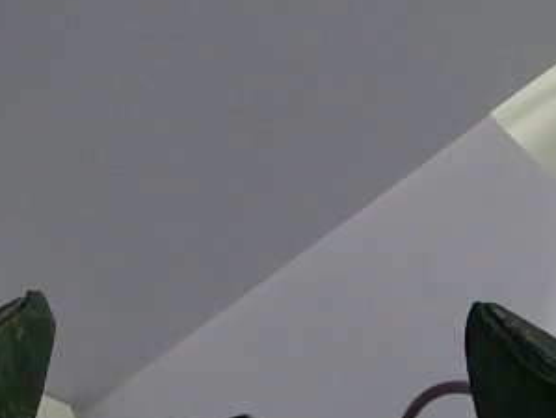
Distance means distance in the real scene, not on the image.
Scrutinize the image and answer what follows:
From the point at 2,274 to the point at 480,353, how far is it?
93.7 centimetres

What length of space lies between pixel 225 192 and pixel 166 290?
0.203m

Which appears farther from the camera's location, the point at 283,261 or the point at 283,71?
the point at 283,261

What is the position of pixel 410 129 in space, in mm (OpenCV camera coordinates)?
(212, -127, 1168)

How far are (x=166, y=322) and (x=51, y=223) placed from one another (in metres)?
0.318

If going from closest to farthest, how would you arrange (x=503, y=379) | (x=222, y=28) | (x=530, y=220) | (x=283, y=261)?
(x=503, y=379) → (x=222, y=28) → (x=530, y=220) → (x=283, y=261)

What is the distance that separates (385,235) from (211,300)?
0.313 metres

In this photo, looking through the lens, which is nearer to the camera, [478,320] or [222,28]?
[478,320]

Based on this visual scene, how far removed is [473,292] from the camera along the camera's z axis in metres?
1.111

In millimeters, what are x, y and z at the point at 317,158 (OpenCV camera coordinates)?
(60, -76, 1114)

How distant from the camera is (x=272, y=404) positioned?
1.143 metres

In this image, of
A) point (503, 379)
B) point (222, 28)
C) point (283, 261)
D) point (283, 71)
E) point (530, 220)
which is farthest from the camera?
point (283, 261)

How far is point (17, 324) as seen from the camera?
0.132 meters

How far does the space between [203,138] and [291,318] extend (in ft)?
1.238

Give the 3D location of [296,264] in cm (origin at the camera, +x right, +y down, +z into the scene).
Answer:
(3.3, 9.7, 125.6)

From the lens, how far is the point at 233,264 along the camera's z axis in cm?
118.9

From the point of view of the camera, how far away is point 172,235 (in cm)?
107.8

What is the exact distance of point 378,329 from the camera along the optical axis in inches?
44.78

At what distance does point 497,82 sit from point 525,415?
115.4 cm

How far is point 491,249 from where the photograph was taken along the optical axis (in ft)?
3.721

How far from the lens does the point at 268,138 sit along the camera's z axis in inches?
40.88

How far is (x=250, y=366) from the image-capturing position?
119.1cm

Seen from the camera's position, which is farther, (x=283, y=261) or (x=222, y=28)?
(x=283, y=261)
